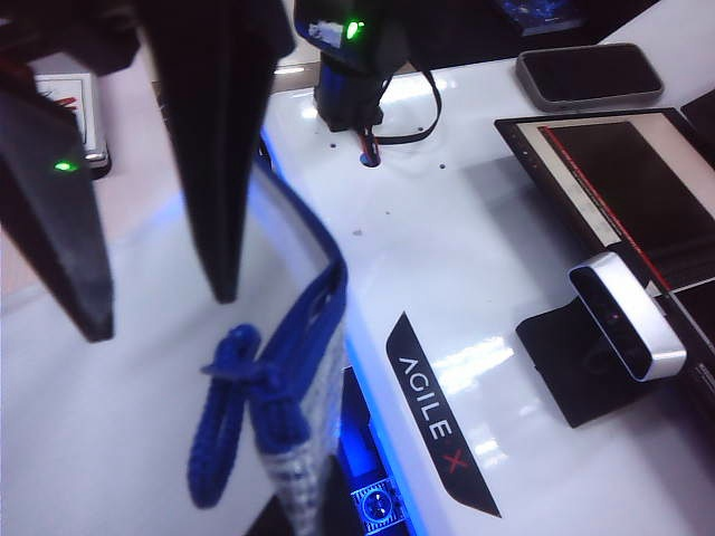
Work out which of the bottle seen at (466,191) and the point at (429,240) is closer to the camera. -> I can't answer that: there isn't a bottle in the photo.
Which one's nearer, the black tablet-like slab seen at (590,76) or the point at (459,484)? -> the point at (459,484)
